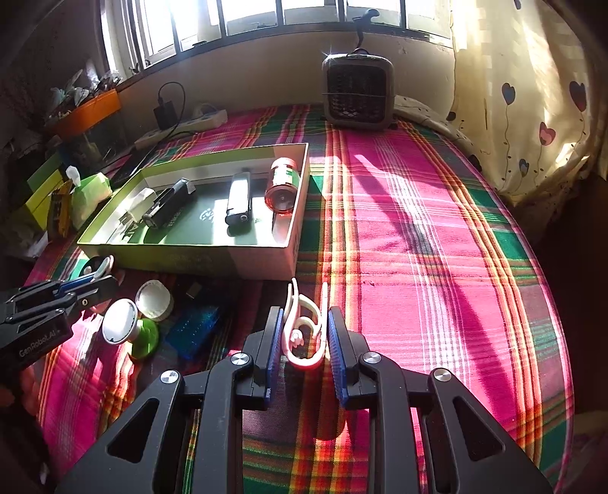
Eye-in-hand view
What's nearer the camera in this picture, the spot at pixel (x=352, y=71) or the spot at pixel (x=290, y=81)?
The spot at pixel (x=352, y=71) is nearer the lens.
In this picture, how far from the camera is the spot at pixel (x=303, y=122)?
Estimated at 38.3 centimetres.
Please tell me the depth of the spot at pixel (x=408, y=306) as seen from the camera.
Estimated at 13.8 centimetres.
Need depth of the spot at pixel (x=311, y=263) from the camera.
16.8 centimetres, roughly.
What's the z-distance of the spot at pixel (x=493, y=347) from the camera?
Roughly 10.7 centimetres.
What's the camera depth reading for the spot at pixel (x=435, y=334)?
That's 12.2 centimetres.
